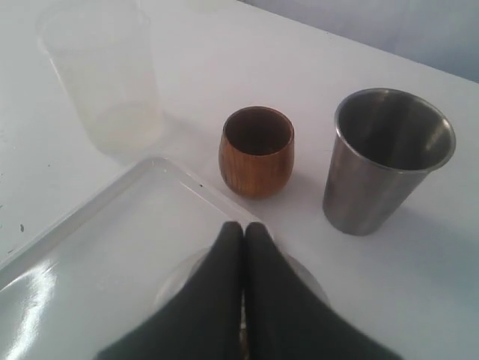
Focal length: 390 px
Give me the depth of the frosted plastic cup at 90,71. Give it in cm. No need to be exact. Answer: about 35 centimeters
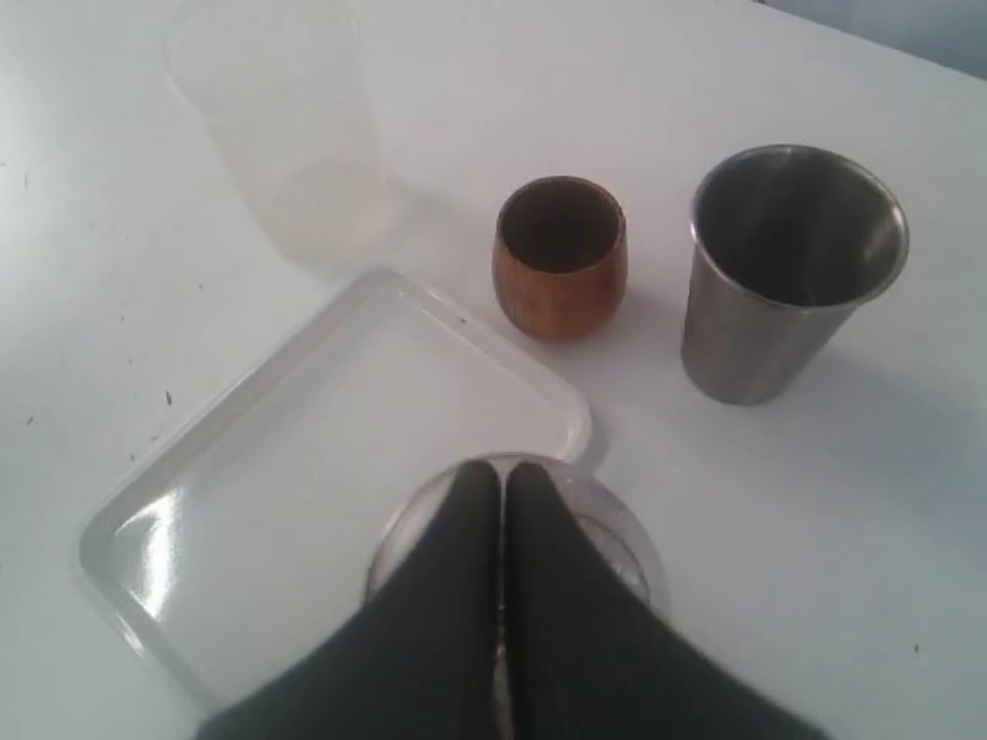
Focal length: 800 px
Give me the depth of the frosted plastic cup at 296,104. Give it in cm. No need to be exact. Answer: about 40 centimeters
